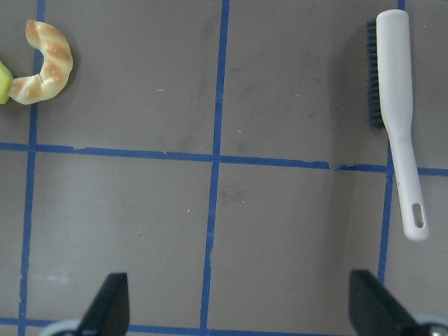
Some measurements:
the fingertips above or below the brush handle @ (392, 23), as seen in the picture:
below
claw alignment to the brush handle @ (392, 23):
right: 20.5 cm, then up: 18.0 cm
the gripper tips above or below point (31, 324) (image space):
above
